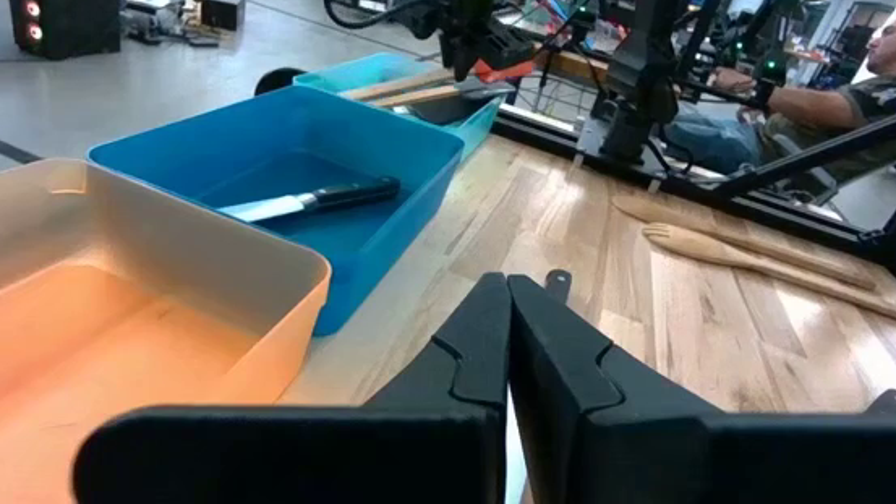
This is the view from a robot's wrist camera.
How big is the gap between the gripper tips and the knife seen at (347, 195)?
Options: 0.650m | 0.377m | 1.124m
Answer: 0.377m
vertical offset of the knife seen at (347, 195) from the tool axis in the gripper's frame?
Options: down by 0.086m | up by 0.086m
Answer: down by 0.086m
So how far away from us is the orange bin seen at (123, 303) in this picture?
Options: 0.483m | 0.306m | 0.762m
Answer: 0.306m
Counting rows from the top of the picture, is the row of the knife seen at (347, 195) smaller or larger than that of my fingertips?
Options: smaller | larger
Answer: smaller
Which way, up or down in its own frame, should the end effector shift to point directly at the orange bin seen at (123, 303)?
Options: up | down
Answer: down
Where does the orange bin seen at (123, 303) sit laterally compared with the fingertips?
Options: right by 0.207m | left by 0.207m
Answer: left by 0.207m
